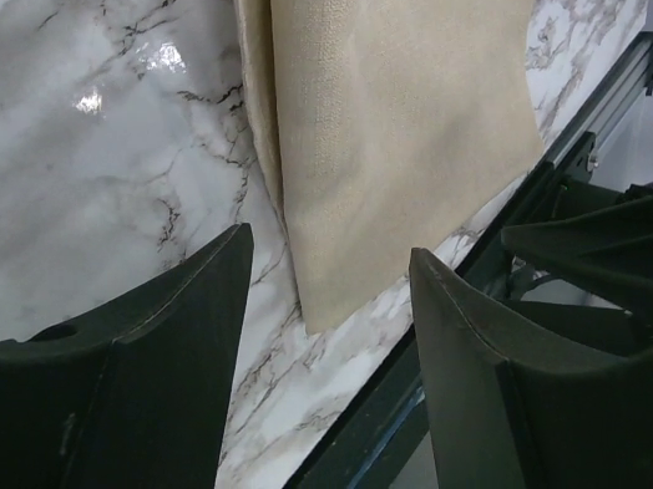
> How much further along its pointing direction must the tool tip go to reach the level of the cloth at (384, 4), in mm?
~142 millimetres.
> Side offset from my fingertips to the cloth at (384, 4), in mm?
23 millimetres to the right.
